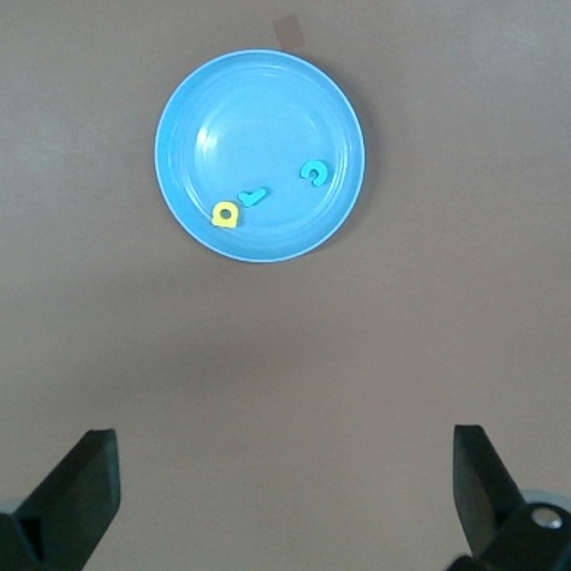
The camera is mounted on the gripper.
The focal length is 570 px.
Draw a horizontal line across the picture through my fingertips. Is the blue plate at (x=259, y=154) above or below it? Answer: The blue plate at (x=259, y=154) appears above the fingertips in the picture.
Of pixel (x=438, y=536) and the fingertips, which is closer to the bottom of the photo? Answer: Pixel (x=438, y=536) is closer to the bottom edge than the fingertips.
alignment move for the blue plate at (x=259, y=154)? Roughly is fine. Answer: Shift 5 cm left and 10 cm up.
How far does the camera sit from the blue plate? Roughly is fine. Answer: That's 55 cm.
